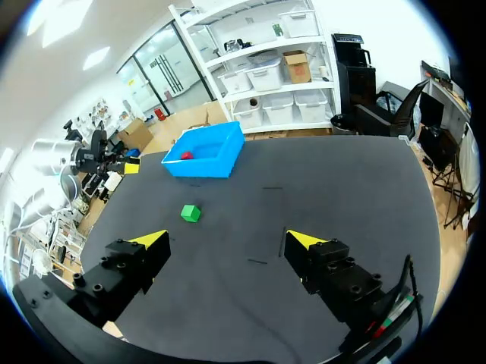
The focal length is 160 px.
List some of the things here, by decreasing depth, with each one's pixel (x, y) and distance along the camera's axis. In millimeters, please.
- cardboard box: [137, 135]; 2926 mm
- clear plastic storage box: [249, 117]; 1541 mm
- clear plastic storage box: [278, 107]; 1358 mm
- clear plastic storage box: [314, 106]; 1213 mm
- white metal shelf: [288, 86]; 1146 mm
- clear plastic storage box: [266, 76]; 1097 mm
- black trash can: [342, 123]; 1085 mm
- cardboard box: [296, 61]; 939 mm
- blue plastic bin: [216, 149]; 528 mm
- green cube: [190, 213]; 344 mm

